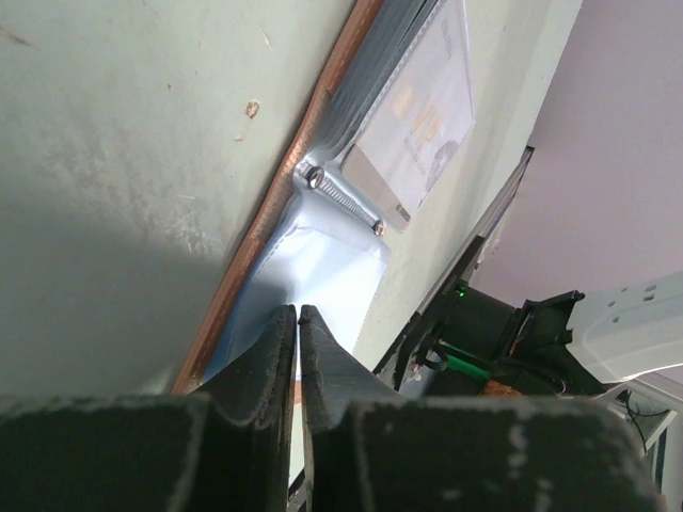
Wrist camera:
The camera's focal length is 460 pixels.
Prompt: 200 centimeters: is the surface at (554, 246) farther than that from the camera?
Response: no

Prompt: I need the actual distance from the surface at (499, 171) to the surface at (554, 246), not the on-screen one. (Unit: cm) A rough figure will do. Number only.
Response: 31

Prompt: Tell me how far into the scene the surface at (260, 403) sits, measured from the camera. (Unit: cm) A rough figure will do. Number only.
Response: 7

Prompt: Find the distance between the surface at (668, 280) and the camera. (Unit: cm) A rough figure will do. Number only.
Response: 36

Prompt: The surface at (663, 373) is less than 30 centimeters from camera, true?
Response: no

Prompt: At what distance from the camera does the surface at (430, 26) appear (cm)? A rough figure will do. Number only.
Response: 12

